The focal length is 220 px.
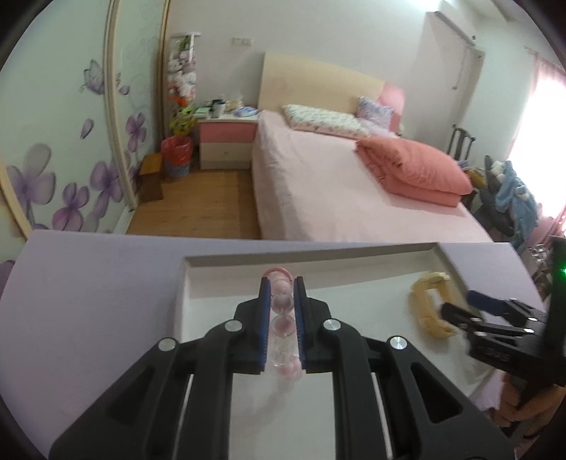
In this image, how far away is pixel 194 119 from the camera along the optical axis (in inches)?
56.91

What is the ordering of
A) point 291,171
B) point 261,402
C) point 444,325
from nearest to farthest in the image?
point 261,402, point 444,325, point 291,171

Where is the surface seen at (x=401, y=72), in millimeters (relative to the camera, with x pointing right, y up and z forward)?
(1235, 1647, 1544)

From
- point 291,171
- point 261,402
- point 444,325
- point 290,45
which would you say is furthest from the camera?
point 290,45

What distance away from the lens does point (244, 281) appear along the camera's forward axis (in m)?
0.194

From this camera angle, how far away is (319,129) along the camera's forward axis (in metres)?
1.463

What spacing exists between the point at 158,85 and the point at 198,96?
38.9cm

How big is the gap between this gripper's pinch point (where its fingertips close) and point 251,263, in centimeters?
7.3

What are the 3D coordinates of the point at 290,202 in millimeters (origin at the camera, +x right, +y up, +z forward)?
(34, 110, 841)

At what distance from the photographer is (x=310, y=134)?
1.436 metres

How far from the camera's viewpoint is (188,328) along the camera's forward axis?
151 millimetres

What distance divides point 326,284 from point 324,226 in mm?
565

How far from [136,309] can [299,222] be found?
64.5 cm

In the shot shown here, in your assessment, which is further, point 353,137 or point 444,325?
point 353,137

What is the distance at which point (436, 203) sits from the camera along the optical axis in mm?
1092

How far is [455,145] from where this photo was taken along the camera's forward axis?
1764 mm

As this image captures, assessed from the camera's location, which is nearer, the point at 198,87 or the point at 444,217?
the point at 444,217

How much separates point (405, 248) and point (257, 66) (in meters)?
1.893

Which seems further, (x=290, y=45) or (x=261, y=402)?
(x=290, y=45)

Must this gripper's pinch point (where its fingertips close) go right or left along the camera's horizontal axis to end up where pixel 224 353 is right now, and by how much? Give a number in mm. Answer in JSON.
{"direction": "left", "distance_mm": 18}

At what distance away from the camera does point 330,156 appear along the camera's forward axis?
121.5 centimetres

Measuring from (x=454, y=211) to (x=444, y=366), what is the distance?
136.8 centimetres

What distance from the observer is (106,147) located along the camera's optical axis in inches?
32.57

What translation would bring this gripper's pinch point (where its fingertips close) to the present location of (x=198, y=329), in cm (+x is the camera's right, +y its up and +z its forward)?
(-7.0, -4.7, 2.8)

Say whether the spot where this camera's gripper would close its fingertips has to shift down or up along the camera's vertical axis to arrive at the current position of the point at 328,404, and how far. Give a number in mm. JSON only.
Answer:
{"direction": "down", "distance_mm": 103}

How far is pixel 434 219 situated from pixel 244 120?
4.731ft

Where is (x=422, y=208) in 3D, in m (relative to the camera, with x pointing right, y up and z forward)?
(0.774, 0.123, 1.017)
